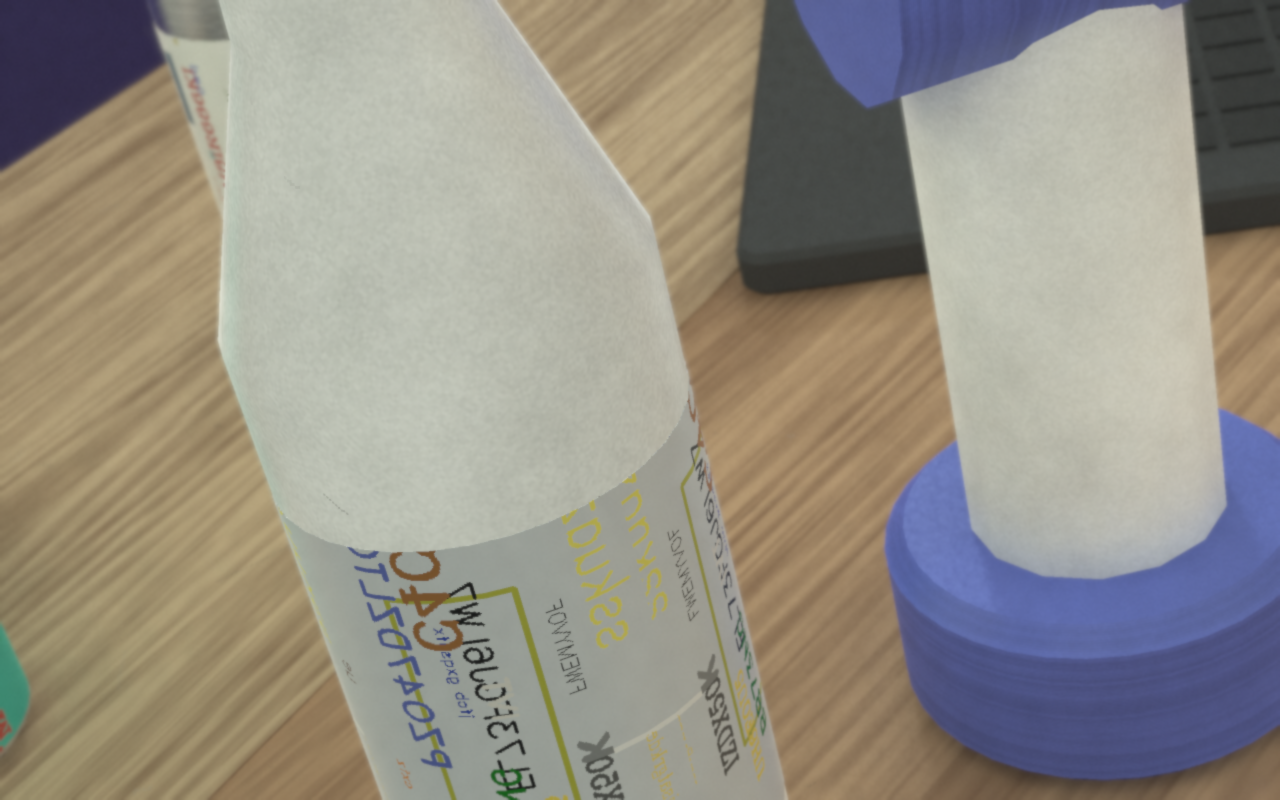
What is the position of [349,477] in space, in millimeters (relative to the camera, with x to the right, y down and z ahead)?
(-37, 10, 282)

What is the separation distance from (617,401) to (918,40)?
2.84 inches

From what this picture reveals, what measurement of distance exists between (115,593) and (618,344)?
0.25 meters

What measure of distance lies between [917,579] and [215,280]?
0.30 metres

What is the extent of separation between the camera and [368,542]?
28.8cm

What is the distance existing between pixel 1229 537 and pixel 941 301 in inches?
2.58

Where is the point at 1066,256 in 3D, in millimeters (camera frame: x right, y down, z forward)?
(66, -22, 347)

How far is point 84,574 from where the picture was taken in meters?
0.51

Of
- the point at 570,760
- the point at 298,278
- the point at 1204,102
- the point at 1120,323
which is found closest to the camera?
the point at 298,278

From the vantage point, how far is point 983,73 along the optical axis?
33.3 centimetres

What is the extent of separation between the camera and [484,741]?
0.30 meters

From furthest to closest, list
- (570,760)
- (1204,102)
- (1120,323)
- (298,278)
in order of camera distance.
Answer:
1. (1204,102)
2. (1120,323)
3. (570,760)
4. (298,278)

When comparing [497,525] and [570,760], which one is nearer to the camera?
[497,525]

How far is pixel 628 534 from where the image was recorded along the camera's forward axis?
29.3 cm

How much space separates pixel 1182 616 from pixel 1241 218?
187 mm

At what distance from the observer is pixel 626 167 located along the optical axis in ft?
2.07

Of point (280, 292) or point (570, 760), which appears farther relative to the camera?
point (570, 760)

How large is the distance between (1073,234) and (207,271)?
1.131 feet

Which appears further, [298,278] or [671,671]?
[671,671]

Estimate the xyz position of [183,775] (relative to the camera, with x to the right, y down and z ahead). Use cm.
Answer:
(-9.1, 7.5, 44.3)

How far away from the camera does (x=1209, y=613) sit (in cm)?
36.9

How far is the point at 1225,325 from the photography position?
50.1 centimetres

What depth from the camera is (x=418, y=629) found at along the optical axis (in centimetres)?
29.4
